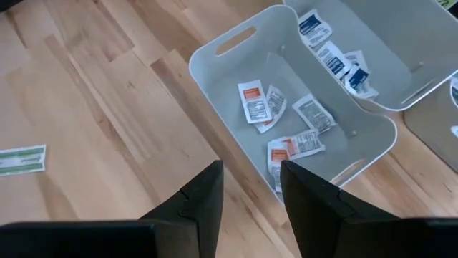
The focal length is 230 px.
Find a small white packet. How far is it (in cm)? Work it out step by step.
Location: (258, 115)
Edge pixels: (242, 105), (266, 98)
Span in pixels = sqrt((266 - 242)^2 + (105 - 98)^2) = 25 px
Actual span ≈ 3.2 cm
Distance from the camera = focal length * actual span / span in pixels = 230 * 3.2 / 25 = 29.4 cm
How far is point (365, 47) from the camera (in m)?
0.33
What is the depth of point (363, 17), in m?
0.34
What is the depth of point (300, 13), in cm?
33.8
